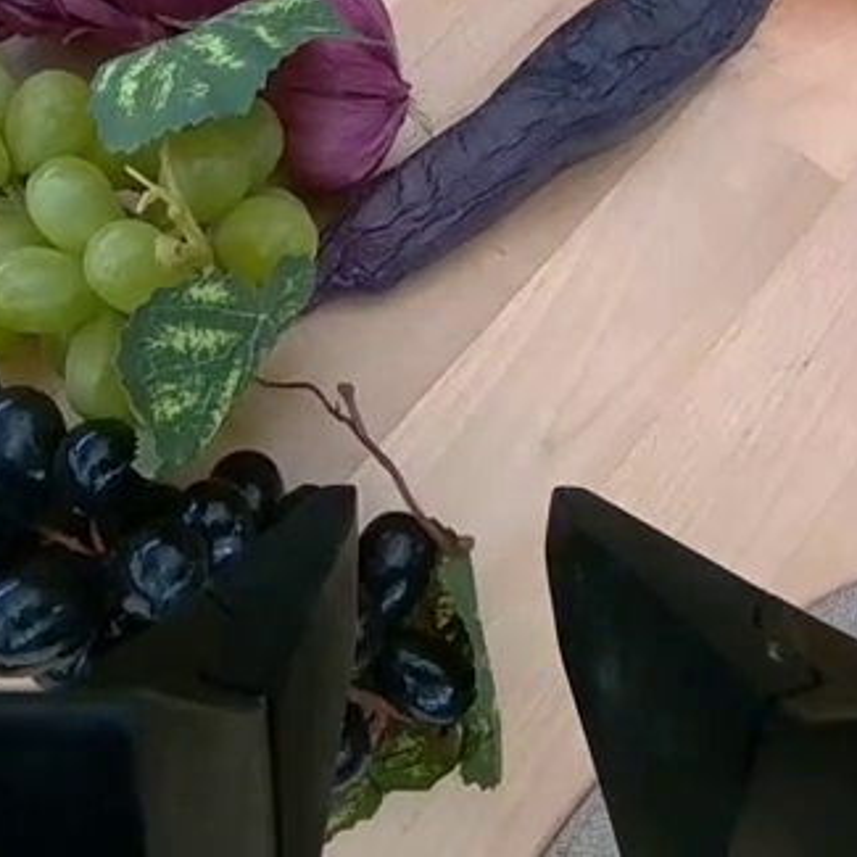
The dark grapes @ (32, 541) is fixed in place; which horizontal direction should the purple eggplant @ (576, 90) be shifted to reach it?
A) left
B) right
A) left
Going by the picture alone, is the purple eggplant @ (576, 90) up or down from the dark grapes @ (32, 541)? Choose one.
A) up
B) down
A) up
